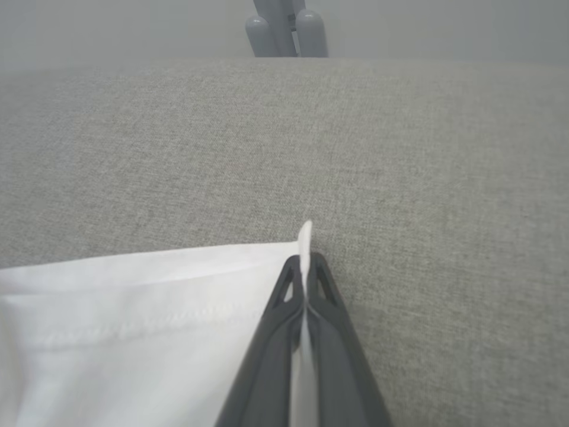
Depth estimate for the surface at (391,130), please.
A) 15.5 in
B) 3.4 in
C) 9.3 in
D) 5.6 in
Answer: D)
Determine whether the surface at (397,23) is located at a distance greater than 28 in from the camera.
A) No
B) Yes
Answer: A)
Given the bench seen at (456,178) and the surface at (32,198), return the one closer to the camera.
A) the surface at (32,198)
B) the bench seen at (456,178)
Answer: B)
